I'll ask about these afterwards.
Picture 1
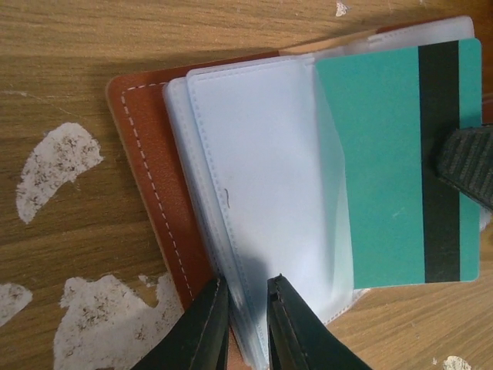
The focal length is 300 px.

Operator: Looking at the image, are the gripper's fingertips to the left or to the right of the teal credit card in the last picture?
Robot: left
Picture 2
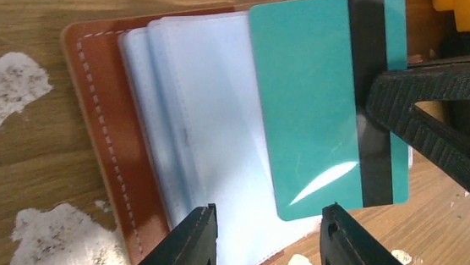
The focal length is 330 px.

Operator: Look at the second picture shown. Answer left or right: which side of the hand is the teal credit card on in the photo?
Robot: right
